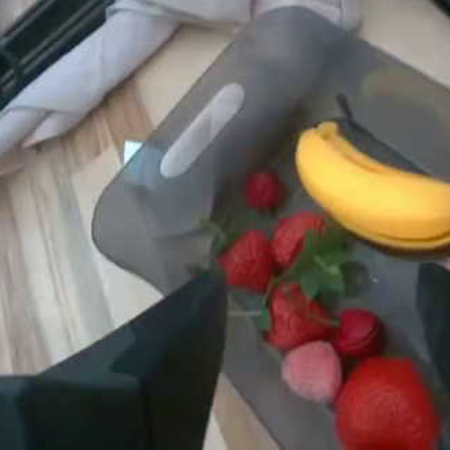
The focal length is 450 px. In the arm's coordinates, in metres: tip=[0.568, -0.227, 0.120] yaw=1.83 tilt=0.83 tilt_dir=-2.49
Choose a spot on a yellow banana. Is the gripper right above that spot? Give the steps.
Yellow banana: pixel (389, 202)
Where the gripper would land: (400, 333)
Offset right in the image: about 0.006 m (measured in the arm's xy plane; from this camera angle, the point appears left of the landing spot)
Offset up in the image: about 0.052 m
Image right, in the arm's axes = (cos(yaw), sin(yaw)) = (cos(1.83), sin(1.83)) = (-0.256, 0.967)
Image up, in the arm's axes = (-sin(yaw), cos(yaw)) = (-0.967, -0.256)
Move = offset right * image right + offset up * image up = 0.006 * (-0.256, 0.967) + 0.052 * (-0.967, -0.256) = (-0.052, -0.008) m
Goal = tip + move = (0.568, -0.227) + (-0.052, -0.008) = (0.516, -0.235) m
Length of the move = sqrt((-0.052)^2 + (-0.008)^2) = 0.053 m
Lined up (within 0.02 m)? 0.053 >= 0.02, so no
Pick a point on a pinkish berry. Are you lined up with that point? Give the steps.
Pinkish berry: pixel (311, 370)
Where the gripper would land: (400, 333)
Offset right in the image: about -0.036 m
Offset up in the image: about -0.017 m
Image right, in the arm's axes = (cos(yaw), sin(yaw)) = (cos(1.83), sin(1.83)) = (-0.256, 0.967)
Image up, in the arm's axes = (-sin(yaw), cos(yaw)) = (-0.967, -0.256)
Move = offset right * image right + offset up * image up = -0.036 * (-0.256, 0.967) + (-0.017) * (-0.967, -0.256) = (0.026, -0.030) m
Goal = tip + move = (0.568, -0.227) + (0.026, -0.030) = (0.594, -0.257) m
Length of the move = sqrt(0.026^2 + (-0.030)^2) = 0.040 m
Lined up (within 0.02 m)? 0.040 >= 0.02, so no
